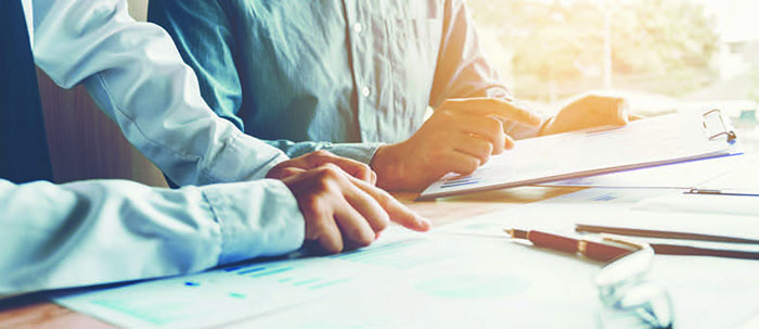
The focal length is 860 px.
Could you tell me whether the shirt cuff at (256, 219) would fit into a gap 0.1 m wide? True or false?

True.

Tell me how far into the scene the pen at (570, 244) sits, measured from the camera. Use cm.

About 63.9 cm.

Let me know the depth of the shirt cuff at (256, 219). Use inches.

About 25.2 in.

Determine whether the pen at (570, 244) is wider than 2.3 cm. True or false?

False.

